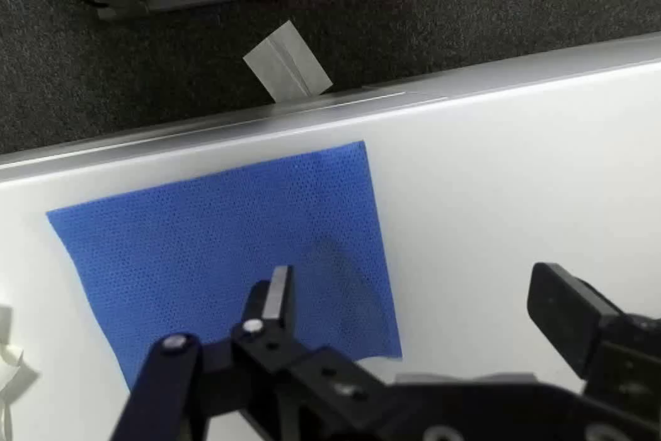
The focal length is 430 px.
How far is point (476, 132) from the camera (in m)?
0.33
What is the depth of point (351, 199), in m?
0.34
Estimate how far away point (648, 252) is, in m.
0.37
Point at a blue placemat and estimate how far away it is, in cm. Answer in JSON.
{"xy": [172, 245], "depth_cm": 34.5}
